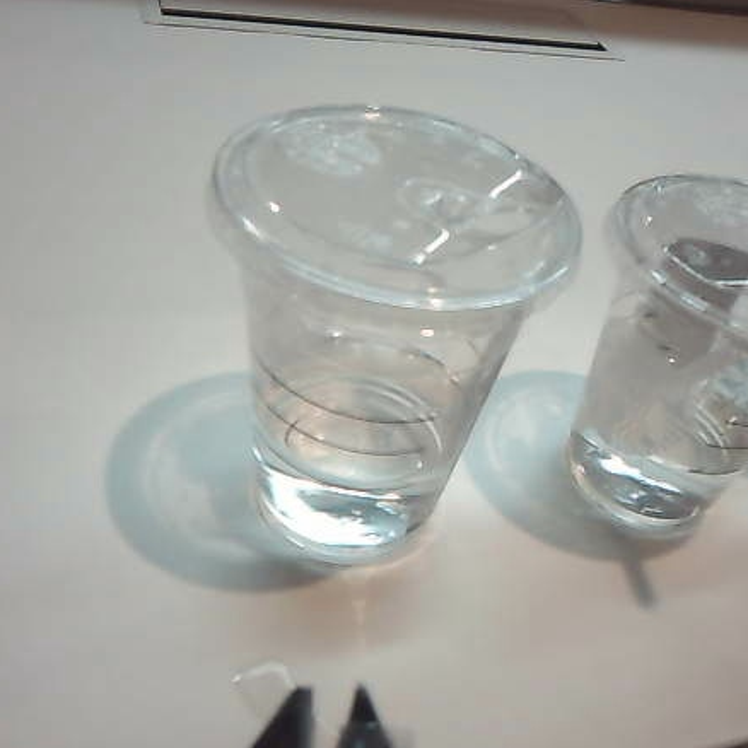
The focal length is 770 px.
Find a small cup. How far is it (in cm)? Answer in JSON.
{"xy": [398, 243], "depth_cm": 18.7}
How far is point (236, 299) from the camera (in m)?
0.353
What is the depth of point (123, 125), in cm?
44.5
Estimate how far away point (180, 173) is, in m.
0.420
